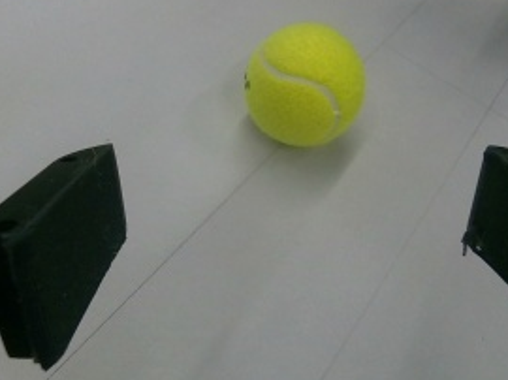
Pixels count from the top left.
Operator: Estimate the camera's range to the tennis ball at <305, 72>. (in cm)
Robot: around 19.8 centimeters
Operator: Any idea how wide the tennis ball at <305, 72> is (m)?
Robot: around 0.062 meters
